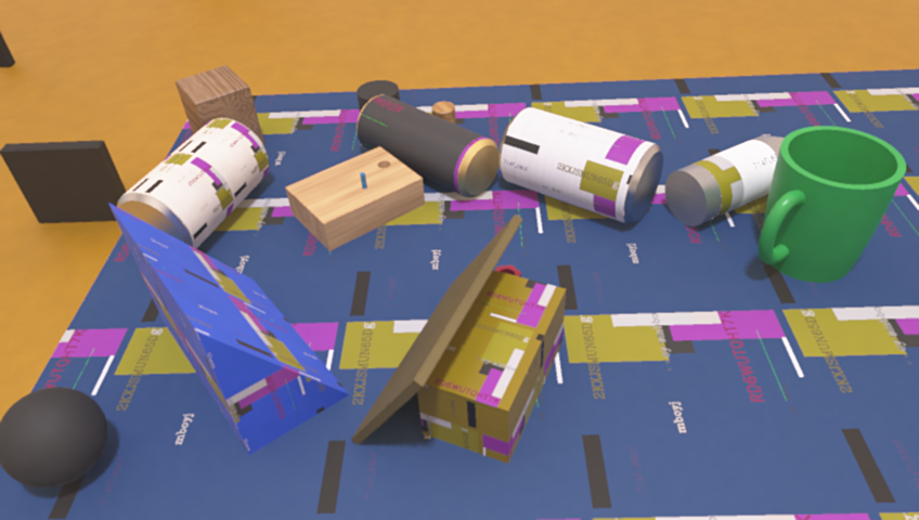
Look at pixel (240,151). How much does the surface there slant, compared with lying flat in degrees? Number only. 53
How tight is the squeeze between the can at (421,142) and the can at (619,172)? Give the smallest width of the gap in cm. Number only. 0.5
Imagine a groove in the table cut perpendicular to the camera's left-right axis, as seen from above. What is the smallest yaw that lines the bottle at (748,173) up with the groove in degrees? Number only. 63
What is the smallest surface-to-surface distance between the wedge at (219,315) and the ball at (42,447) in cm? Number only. 5.8
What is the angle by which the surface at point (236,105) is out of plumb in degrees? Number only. 0
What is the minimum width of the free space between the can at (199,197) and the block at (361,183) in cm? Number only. 3.4
